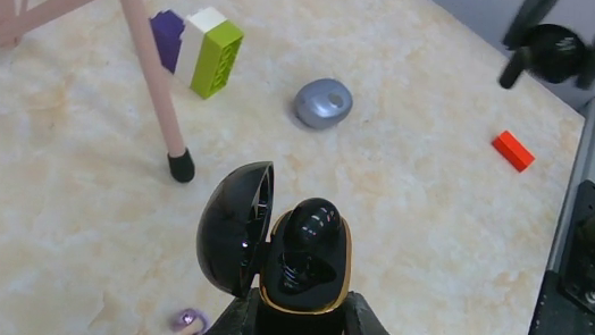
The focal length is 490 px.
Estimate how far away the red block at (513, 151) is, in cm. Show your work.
Physical size ≈ 4.7 cm
Edges: (499, 137), (527, 165)
Size in pixels = √((527 − 499)² + (165 − 137)²) = 40 px
Depth = focal length × physical size ÷ size in pixels = 490 × 4.7 ÷ 40 = 57.6 cm
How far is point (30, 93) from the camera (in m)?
0.39
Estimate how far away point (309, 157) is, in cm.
46.9
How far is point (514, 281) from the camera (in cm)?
49.4
